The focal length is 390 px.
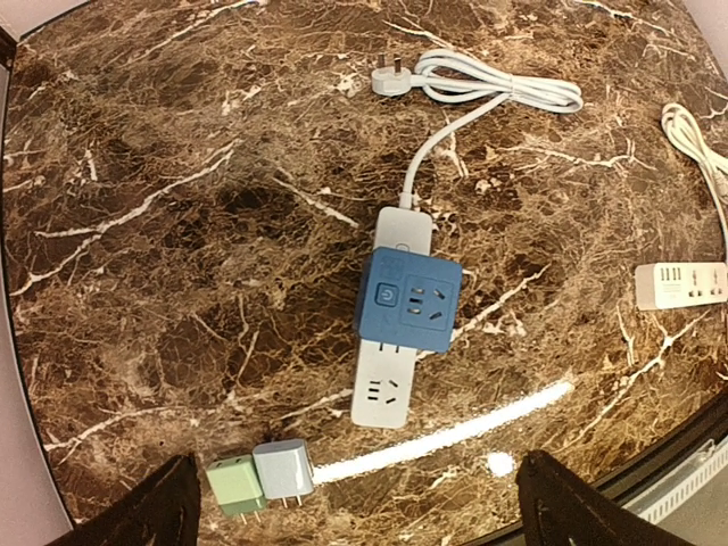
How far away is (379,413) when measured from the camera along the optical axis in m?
0.290

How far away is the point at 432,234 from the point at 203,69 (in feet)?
0.912

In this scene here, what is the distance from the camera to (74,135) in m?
0.319

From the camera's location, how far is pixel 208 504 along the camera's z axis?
29.6 centimetres

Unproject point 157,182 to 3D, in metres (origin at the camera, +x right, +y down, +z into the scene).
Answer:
(-0.180, -0.084, 0.321)

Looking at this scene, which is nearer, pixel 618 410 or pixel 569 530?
pixel 569 530

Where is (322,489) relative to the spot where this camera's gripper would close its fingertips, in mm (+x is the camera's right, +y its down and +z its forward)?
(-30, 134, 213)

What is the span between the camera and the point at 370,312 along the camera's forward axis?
238 millimetres

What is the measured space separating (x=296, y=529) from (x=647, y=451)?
0.395 m

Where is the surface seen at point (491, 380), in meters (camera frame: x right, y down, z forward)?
(0.123, 0.095, 0.326)

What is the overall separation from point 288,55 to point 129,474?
434 mm

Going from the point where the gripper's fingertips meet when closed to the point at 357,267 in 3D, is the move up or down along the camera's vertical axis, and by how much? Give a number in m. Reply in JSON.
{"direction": "up", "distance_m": 0.059}

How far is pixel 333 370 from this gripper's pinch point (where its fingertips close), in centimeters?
22.7

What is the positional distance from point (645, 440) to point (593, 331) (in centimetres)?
16.3

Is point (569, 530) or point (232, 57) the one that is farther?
point (232, 57)

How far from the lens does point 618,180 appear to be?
0.359m

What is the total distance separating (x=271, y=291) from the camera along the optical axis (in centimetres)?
32.0

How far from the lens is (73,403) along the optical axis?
11.57 inches

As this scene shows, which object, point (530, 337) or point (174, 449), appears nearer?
point (174, 449)

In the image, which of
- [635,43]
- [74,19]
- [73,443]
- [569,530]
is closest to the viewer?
[569,530]

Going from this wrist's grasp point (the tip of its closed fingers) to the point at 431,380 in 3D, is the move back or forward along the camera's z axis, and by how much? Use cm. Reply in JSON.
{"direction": "forward", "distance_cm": 23.0}

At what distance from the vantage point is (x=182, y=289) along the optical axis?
0.314 m

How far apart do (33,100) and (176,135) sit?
22.2 centimetres

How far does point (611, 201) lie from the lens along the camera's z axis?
0.356 metres

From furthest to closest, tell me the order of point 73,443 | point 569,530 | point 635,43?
point 635,43 > point 73,443 > point 569,530

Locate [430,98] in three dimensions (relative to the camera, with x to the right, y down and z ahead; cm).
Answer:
(7.4, -17.1, 34.9)

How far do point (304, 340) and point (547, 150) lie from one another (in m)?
0.303
